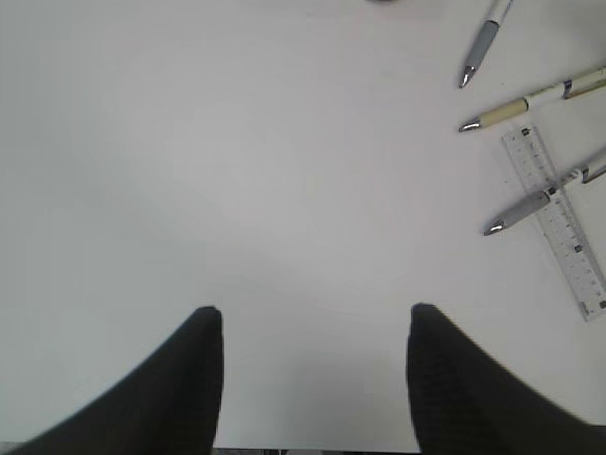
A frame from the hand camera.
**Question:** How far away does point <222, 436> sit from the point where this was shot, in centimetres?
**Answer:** 37.9 centimetres

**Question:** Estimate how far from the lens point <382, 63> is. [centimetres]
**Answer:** 39.0 centimetres

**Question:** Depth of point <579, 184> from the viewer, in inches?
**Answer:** 15.7 inches

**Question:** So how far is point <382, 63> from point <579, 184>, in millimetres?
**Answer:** 180 millimetres

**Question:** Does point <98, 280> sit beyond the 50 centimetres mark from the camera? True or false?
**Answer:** false

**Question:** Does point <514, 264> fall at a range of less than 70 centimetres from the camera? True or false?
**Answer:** true

